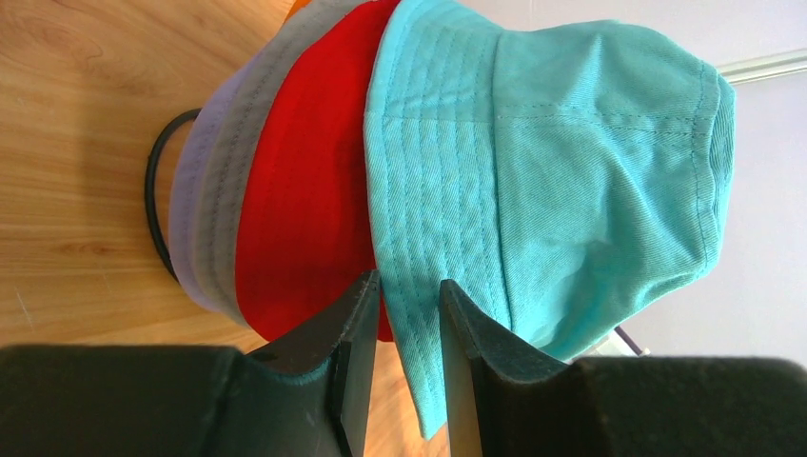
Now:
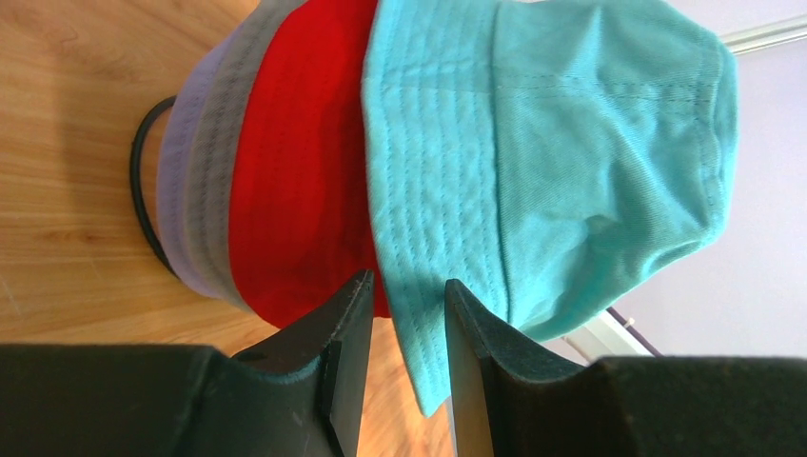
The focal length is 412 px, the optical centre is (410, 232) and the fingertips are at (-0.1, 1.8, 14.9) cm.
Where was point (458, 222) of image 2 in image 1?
[459, 250]
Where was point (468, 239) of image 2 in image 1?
[470, 267]
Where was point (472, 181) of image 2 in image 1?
[472, 210]
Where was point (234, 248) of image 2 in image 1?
[240, 271]
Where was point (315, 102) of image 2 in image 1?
[328, 137]
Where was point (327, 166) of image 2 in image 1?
[337, 201]
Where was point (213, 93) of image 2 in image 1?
[228, 122]
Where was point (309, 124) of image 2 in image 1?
[321, 159]
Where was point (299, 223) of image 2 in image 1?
[306, 255]
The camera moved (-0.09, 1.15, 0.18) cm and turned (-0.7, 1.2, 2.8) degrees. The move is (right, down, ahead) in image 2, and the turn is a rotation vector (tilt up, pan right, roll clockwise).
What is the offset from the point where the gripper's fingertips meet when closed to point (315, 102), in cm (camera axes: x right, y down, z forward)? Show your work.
In image 1: (328, 137)
Lens distortion: small
Without the rotation = (328, 137) rotated by (0.7, -1.2, -2.8) degrees = (314, 136)
Disparity in y = 136 - 102 = 34 px
Pixels from centre = 136 - 232 = -96 px
Depth = (focal length * move down - pixels from centre * move ahead) / disparity = (412 * 1.15 - (-96) * 0.18) / 34 = (473.8 - (-17.28)) / 34 = 491.08 / 34 = 14.4 cm
Right of the camera = (x - centre x) * depth / focal length = (315 - 410) * 14.4 / 412 = -3.3 cm
Down from the camera = (y - centre y) * depth / focal length = (102 - 232) * 14.4 / 412 = -4.5 cm
Offset = (right, down, depth) - fingertips = (-3.3, -4.5, 14.4) - (-0.1, 1.8, 14.9) = (-3.2, -6.3, -0.5) cm
Is that point where the fingertips would close? no
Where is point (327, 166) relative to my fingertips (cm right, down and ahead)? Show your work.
In image 1: (337, 201)
Lens distortion: small
Without the rotation = (337, 201) rotated by (0.7, -1.2, -2.8) degrees = (326, 200)
Disparity in y = 200 - 166 = 34 px
Pixels from centre = 200 - 232 = -32 px
Depth = (focal length * move down - pixels from centre * move ahead) / disparity = (412 * 1.15 - (-32) * 0.18) / 34 = (473.8 - (-5.76)) / 34 = 479.56 / 34 = 14.1 cm
Right of the camera = (x - centre x) * depth / focal length = (327 - 410) * 14.1 / 412 = -2.8 cm
Down from the camera = (y - centre y) * depth / focal length = (166 - 232) * 14.1 / 412 = -2.3 cm
Offset = (right, down, depth) - fingertips = (-2.8, -2.3, 14.1) - (-0.1, 1.8, 14.9) = (-2.7, -4.1, -0.8) cm
Is that point where the fingertips would close? no
